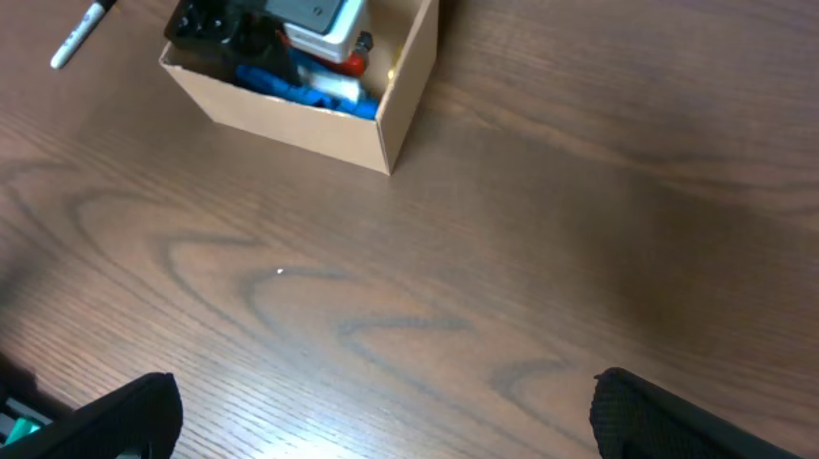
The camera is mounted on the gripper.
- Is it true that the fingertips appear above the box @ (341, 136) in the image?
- no
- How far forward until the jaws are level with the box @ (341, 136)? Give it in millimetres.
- roughly 288 millimeters
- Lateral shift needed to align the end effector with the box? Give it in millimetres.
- left 34 millimeters
